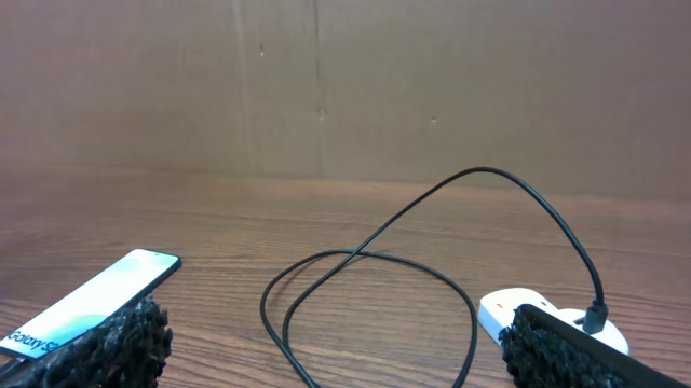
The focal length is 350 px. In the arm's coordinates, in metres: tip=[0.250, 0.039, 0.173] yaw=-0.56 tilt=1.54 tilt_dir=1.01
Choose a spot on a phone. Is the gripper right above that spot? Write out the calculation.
Phone: at (123, 283)
Going straight down, the gripper lands: below the image
Error right in the image: about -0.248 m
Error up in the image: about 0.228 m
Image right, in the arm's axes = (cos(yaw), sin(yaw)) = (cos(-0.56), sin(-0.56)) = (0.847, -0.531)
Image up, in the arm's axes = (-sin(yaw), cos(yaw)) = (0.531, 0.847)
Move = error right * image right + error up * image up = -0.248 * (0.847, -0.531) + 0.228 * (0.531, 0.847) = (-0.089, 0.325) m
New position = tip + move = (0.250, 0.039) + (-0.089, 0.325) = (0.161, 0.364) m
Length of the move = sqrt((-0.089)^2 + 0.325^2) = 0.337 m
Lined up (within 0.02 m)? 0.337 >= 0.02, so no
